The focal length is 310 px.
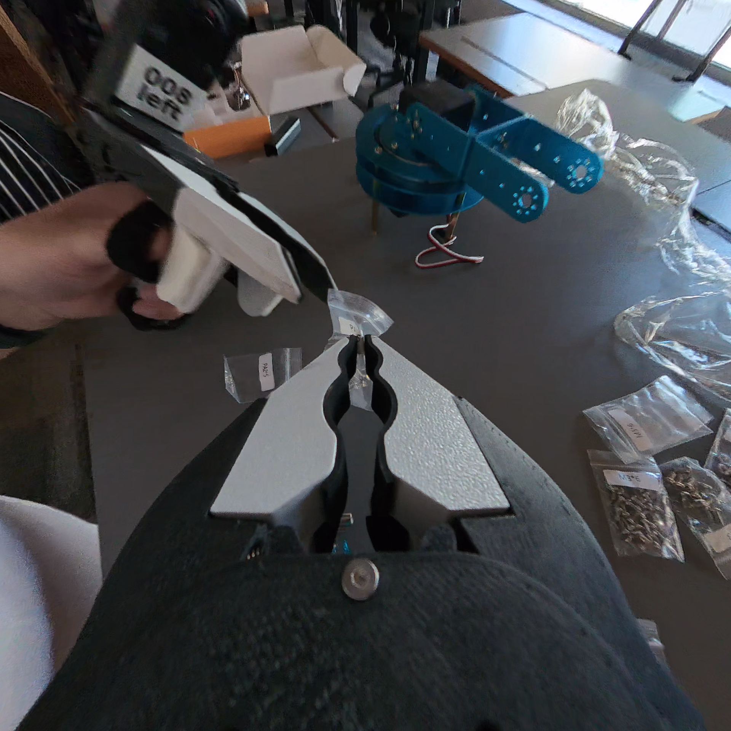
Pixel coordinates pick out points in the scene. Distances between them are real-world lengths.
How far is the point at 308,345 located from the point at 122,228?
128mm

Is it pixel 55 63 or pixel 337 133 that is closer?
pixel 337 133

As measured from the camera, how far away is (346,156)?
36.6cm

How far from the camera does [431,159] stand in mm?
232

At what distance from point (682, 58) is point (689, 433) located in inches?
101.00

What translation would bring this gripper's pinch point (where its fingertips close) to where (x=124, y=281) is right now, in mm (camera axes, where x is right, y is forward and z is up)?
(-159, 51, 43)

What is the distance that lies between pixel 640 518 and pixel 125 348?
370mm

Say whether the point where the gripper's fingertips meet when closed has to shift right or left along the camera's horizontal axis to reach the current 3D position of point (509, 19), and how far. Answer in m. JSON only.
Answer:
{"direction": "right", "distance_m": 0.814}

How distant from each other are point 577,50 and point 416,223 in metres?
2.14

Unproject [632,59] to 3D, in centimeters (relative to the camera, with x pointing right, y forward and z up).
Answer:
(151.1, 173.8, 173.6)

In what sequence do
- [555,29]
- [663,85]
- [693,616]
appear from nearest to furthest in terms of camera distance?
[693,616]
[663,85]
[555,29]

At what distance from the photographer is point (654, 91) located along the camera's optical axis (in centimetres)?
134.0

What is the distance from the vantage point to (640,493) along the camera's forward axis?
191mm

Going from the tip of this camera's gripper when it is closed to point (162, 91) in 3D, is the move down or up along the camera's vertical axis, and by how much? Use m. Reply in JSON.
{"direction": "up", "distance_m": 0.141}

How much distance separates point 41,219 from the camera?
169mm

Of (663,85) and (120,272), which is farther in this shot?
(663,85)

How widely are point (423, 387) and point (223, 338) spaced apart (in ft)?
0.65

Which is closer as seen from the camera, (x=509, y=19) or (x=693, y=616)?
(x=693, y=616)

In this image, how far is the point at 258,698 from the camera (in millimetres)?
39

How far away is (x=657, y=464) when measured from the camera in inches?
7.94

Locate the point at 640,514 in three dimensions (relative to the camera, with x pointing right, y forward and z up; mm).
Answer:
(166, 185, -90)

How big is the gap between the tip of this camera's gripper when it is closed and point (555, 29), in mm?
2591

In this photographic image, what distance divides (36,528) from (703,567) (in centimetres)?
37.9

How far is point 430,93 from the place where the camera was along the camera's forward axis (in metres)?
0.23

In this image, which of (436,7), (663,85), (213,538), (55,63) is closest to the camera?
(213,538)

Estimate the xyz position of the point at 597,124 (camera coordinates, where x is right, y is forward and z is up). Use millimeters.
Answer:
(271, 358, 282)

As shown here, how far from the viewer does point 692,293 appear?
26.9 cm
